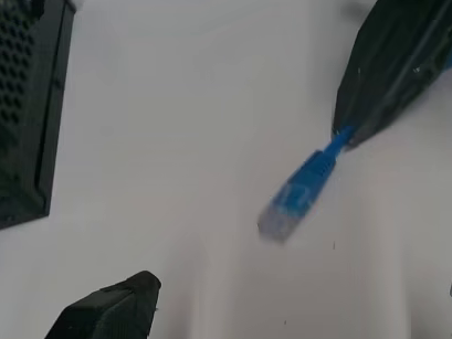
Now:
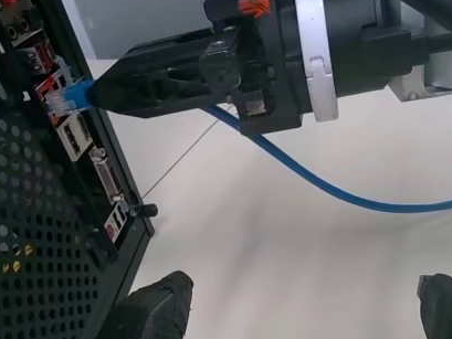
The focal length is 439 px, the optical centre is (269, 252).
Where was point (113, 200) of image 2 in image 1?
out of view
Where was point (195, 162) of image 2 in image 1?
out of view
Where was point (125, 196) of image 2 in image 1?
out of view
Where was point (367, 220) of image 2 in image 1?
out of view
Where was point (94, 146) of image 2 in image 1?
out of view
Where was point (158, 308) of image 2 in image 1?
on the gripper
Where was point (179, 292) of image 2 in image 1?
on the gripper
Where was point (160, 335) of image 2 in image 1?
on the gripper
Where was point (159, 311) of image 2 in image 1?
on the gripper
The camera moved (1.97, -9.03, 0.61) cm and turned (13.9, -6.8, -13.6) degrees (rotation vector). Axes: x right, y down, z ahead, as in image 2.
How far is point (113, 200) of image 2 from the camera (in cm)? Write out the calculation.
In image 1: out of view, so can't triangulate
Depth ≈ 26.9 cm
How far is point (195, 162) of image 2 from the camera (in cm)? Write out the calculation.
In image 1: out of view, so can't triangulate
Depth ≈ 38.3 cm
